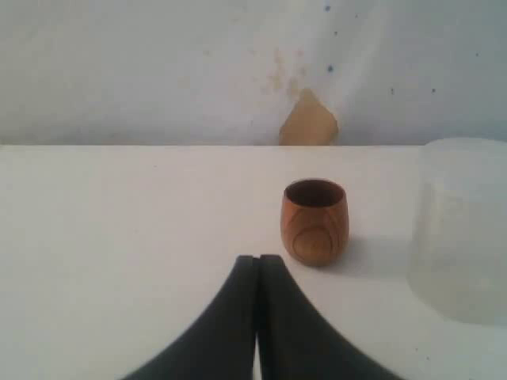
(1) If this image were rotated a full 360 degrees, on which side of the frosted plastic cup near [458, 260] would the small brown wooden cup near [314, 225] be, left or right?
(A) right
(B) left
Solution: (B) left
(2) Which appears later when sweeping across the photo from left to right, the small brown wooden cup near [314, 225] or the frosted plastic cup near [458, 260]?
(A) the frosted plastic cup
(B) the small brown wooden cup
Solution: (A) the frosted plastic cup
